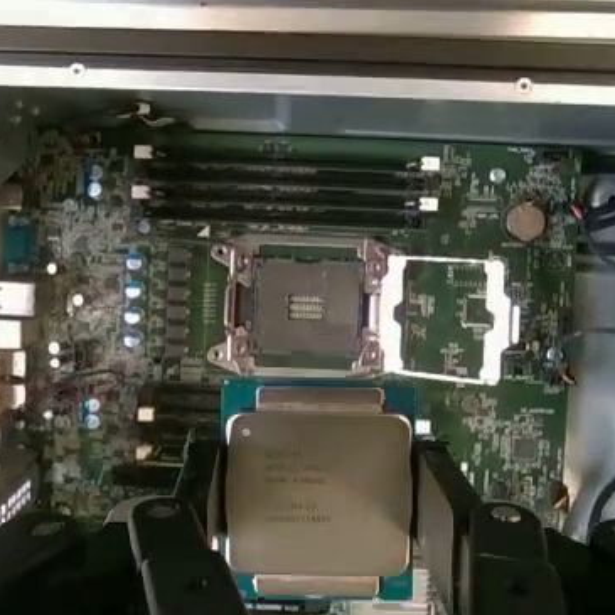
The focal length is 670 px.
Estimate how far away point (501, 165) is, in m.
0.355
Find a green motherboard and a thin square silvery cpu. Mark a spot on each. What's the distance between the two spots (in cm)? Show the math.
Green motherboard: at (105, 294), depth ~ 35.9 cm
Thin square silvery cpu: at (315, 492), depth ~ 15.4 cm
Offset in the image plane ~ 10.5 cm
Depth offset = 35.9 - 15.4 = 20.5 cm
Total distance = sqrt(offset in the image plane**2 + depth offset**2) = sqrt(10.5**2 + 20.5**2) = 23.0 cm
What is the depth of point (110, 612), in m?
0.103
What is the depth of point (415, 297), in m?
0.358
